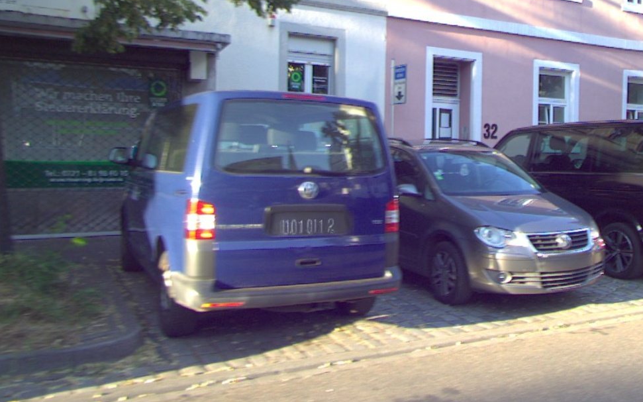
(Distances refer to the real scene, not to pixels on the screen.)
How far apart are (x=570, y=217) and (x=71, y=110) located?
8835mm

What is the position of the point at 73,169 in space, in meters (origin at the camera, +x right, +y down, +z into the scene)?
(-3.95, -0.52, 11.15)

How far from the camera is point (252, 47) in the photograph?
39.7 feet

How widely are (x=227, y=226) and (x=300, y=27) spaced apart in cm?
819

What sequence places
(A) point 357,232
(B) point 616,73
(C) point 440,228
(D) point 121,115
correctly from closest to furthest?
1. (A) point 357,232
2. (C) point 440,228
3. (D) point 121,115
4. (B) point 616,73

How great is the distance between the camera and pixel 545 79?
15.9 m

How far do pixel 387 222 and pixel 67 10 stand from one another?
7.73 metres

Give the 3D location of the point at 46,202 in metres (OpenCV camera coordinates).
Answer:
(-4.28, -0.01, 11.01)

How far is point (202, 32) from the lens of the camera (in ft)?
33.6

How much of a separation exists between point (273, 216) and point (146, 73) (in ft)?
23.3

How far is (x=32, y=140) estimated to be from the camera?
11603 millimetres

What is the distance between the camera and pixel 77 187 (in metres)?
11.2

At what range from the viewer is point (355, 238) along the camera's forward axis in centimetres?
524

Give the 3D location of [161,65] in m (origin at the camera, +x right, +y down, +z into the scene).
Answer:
(-2.71, -2.25, 11.51)

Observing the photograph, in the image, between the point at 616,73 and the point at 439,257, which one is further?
the point at 616,73

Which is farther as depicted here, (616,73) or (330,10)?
(616,73)

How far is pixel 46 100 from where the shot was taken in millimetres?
11477

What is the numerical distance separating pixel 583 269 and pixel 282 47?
25.3 feet

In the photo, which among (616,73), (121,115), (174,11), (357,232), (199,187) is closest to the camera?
(199,187)

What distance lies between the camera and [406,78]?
13379 mm

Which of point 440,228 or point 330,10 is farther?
point 330,10

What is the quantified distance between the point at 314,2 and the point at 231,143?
7993mm

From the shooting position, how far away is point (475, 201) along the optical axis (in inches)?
255
